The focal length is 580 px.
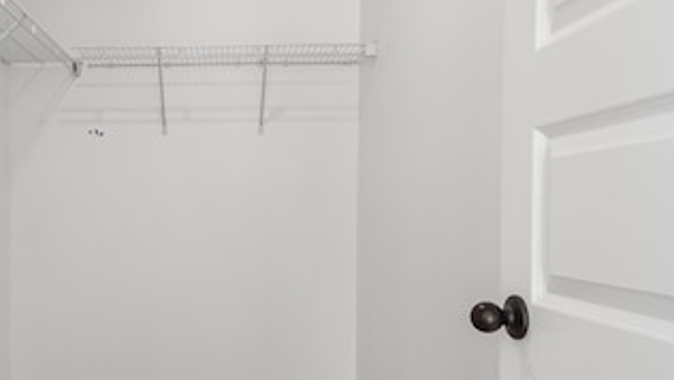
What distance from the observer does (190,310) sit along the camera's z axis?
2533 millimetres

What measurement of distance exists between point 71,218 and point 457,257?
5.41 ft

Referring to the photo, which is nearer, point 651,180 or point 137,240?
point 651,180

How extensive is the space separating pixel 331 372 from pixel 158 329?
779 millimetres

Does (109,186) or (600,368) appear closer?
(600,368)

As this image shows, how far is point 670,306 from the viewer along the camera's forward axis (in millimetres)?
690

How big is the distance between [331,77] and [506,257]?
172cm

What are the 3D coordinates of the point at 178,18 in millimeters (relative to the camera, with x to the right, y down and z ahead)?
(-700, -760, 2416)

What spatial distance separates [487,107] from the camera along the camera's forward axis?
56.8 inches

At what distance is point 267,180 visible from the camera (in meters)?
2.56

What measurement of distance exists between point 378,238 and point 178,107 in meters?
1.00

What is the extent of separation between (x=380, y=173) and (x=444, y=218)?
0.62 m

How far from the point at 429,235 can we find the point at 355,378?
3.71 feet

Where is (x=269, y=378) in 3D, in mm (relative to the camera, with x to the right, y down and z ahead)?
(-315, 821, 2621)

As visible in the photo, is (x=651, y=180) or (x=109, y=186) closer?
(x=651, y=180)

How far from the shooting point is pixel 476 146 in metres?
1.51

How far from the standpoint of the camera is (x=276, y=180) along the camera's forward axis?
2572 millimetres

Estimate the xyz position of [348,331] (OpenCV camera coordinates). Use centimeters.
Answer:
(2, 61, 268)

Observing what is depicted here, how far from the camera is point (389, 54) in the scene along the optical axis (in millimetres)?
2184

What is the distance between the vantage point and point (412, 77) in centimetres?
194

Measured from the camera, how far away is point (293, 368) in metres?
2.64
